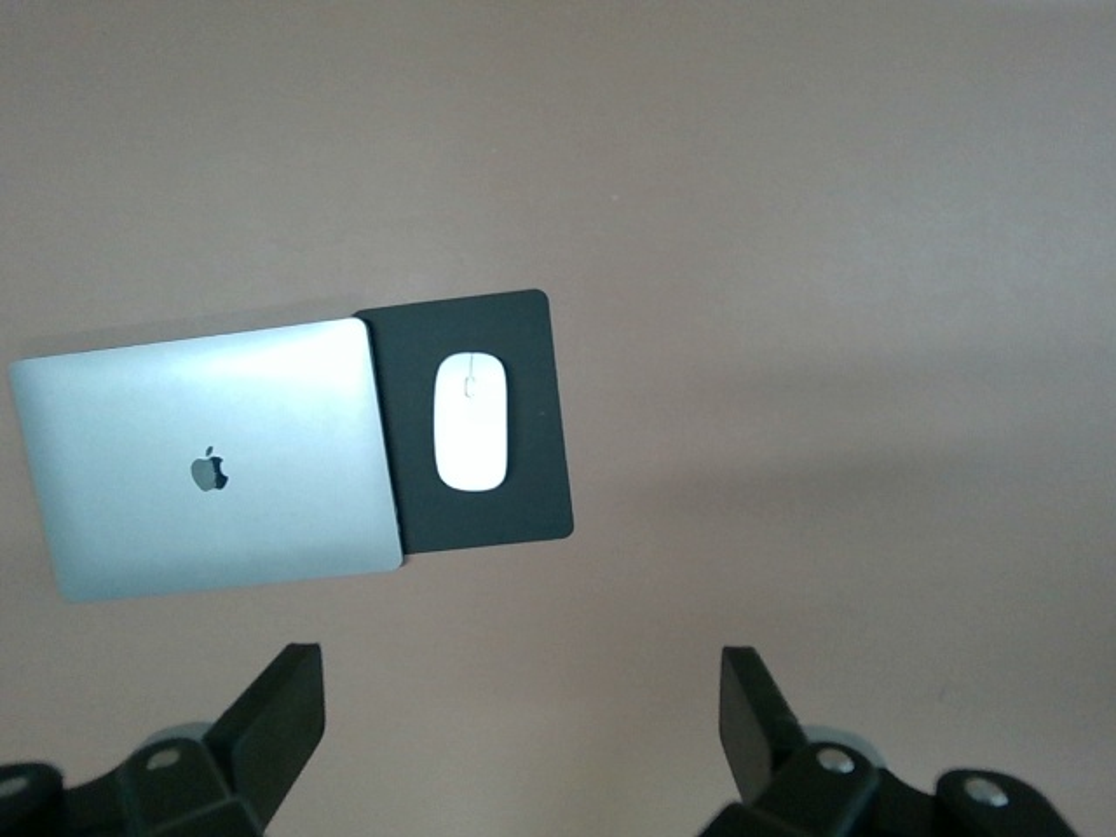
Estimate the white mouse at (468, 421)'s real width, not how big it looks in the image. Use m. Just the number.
0.058
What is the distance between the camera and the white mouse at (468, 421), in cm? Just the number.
54.2
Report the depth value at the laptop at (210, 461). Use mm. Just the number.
558
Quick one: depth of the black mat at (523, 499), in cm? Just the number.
56.9
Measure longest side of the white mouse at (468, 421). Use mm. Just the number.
112
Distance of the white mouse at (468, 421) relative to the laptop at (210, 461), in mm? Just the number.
220
